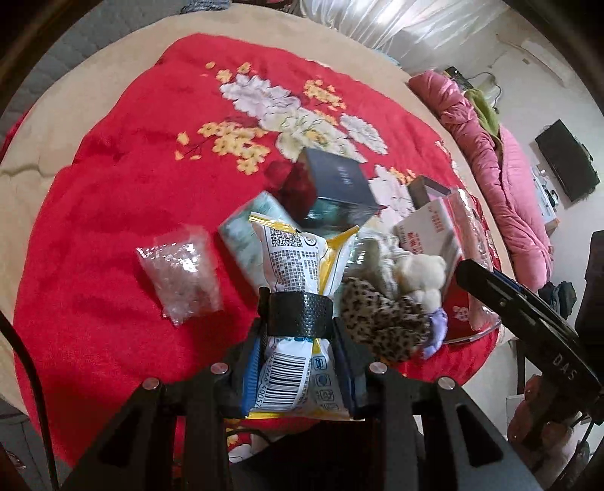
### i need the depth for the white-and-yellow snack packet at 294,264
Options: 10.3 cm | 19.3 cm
10.3 cm

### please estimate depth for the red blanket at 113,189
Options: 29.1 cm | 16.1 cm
16.1 cm

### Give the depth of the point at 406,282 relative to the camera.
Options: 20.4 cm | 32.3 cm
20.4 cm

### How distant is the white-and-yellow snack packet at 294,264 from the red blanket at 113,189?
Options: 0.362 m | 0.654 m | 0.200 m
0.200 m

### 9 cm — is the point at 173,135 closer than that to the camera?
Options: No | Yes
No

